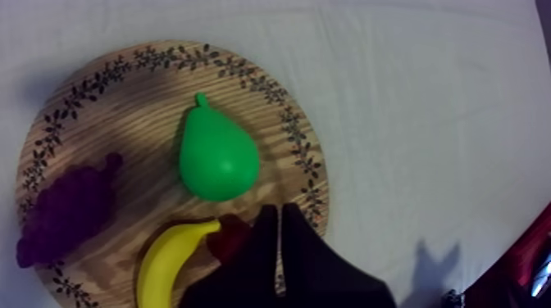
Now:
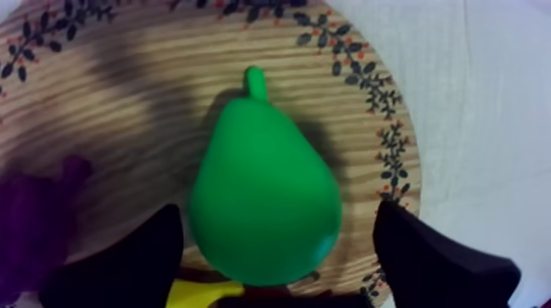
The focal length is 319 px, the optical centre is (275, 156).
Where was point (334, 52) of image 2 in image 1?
[240, 75]
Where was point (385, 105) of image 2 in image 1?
[277, 97]
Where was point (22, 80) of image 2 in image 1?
[74, 118]
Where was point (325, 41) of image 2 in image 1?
[233, 71]
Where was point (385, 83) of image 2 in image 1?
[274, 85]
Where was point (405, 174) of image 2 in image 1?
[304, 137]
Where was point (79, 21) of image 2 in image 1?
[105, 83]
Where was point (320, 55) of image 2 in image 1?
[232, 79]
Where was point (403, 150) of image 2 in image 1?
[297, 121]
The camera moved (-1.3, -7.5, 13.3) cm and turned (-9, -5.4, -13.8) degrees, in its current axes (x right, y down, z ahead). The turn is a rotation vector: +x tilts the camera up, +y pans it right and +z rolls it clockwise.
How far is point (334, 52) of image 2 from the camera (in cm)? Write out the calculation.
Same point in image 1: (240, 75)
Lens distortion: too large to triangulate
Estimated depth ~ 16.8 cm
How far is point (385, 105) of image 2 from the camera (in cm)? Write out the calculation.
Same point in image 1: (277, 97)
Lens distortion: too large to triangulate
Estimated depth ~ 18.5 cm
